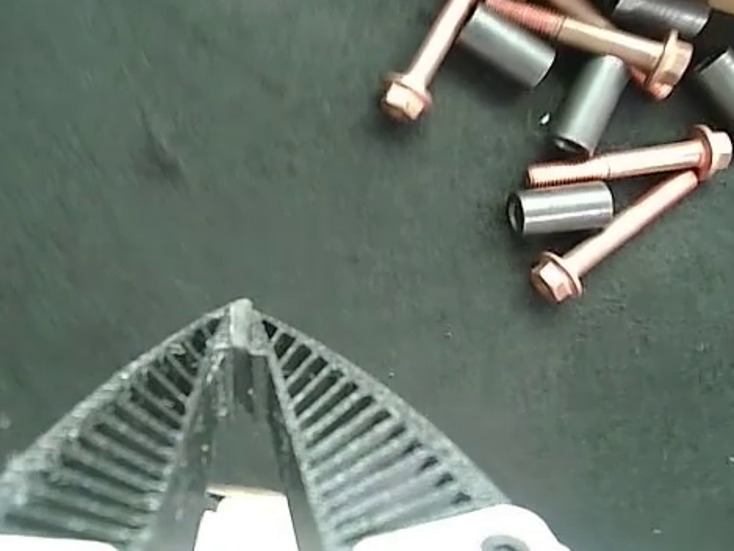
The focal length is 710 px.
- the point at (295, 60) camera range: 25.9 cm
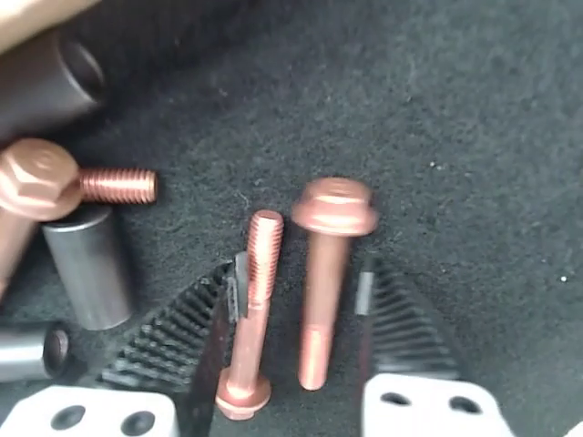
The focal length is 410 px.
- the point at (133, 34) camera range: 10.7 cm
